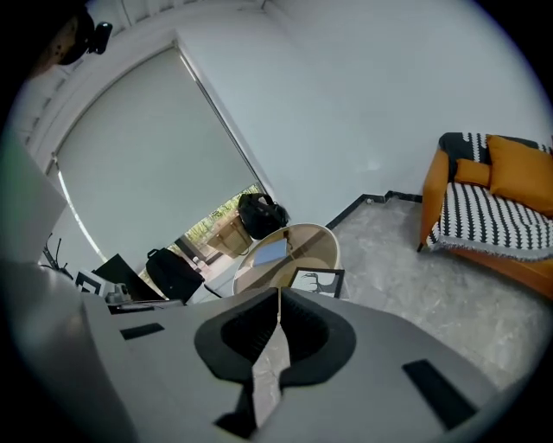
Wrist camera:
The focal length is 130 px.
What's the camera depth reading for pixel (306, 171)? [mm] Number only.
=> 1113
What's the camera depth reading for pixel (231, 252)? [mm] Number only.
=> 1097
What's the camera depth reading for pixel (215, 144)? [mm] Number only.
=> 982
